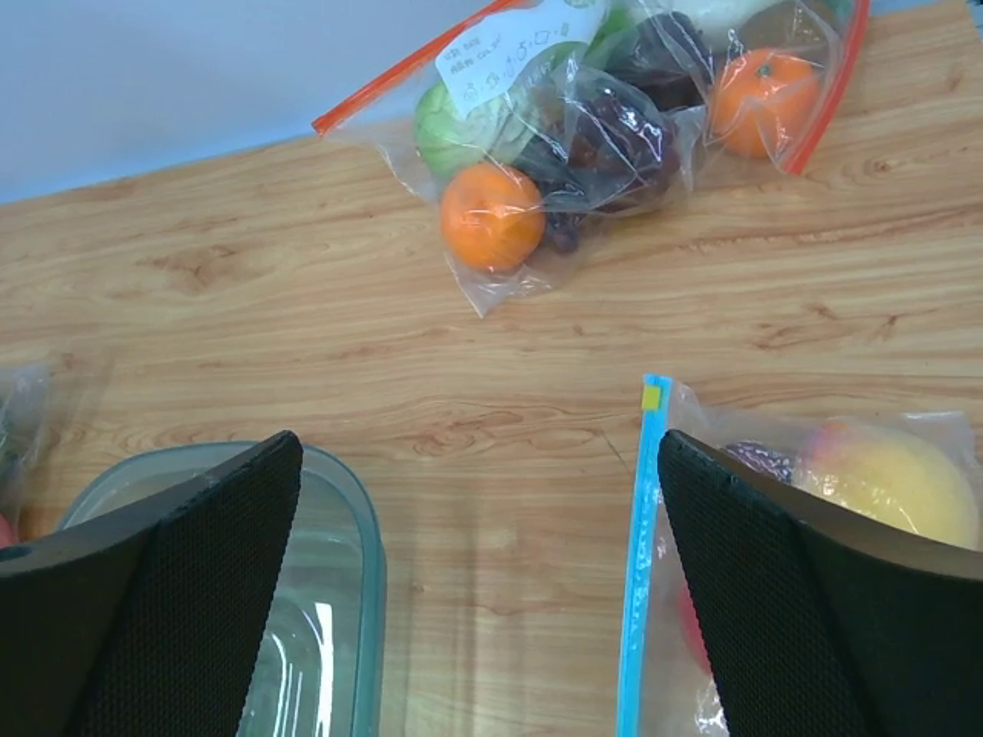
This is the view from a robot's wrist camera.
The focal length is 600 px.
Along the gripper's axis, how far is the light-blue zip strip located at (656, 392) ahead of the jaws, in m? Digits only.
0.136
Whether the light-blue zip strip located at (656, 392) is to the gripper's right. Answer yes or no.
Yes
